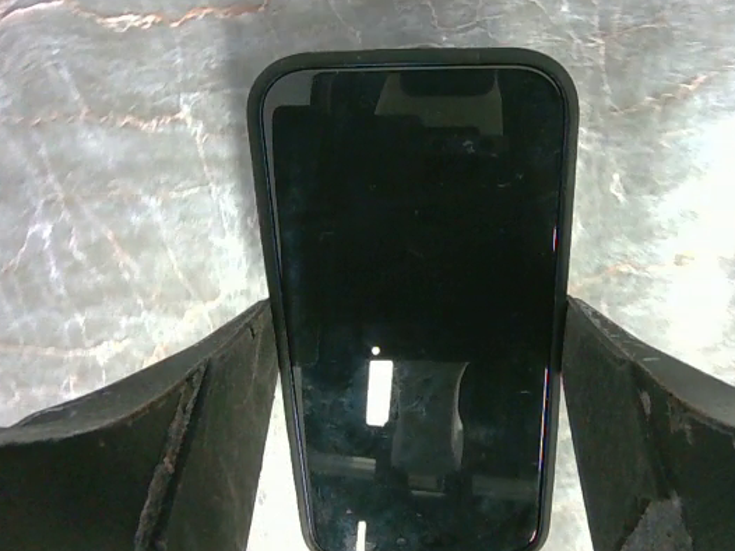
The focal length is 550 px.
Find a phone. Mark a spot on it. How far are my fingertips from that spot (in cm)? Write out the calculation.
Where the fingertips would meet: pixel (422, 309), depth ~ 14.9 cm
Phone: pixel (415, 169), depth ~ 12.8 cm
Forward = object depth - fingertip depth = 12.8 - 14.9 = -2.1 cm
Right of the fingertips ~ -0.1 cm
Down from the fingertips ~ -3.5 cm
Distance = sqrt(forward**2 + right**2 + down**2) = sqrt((-2.1)**2 + (-0.1)**2 + (-3.5)**2) = 4.1 cm
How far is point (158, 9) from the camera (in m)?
0.144
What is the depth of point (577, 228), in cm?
18.3
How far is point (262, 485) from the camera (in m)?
0.215
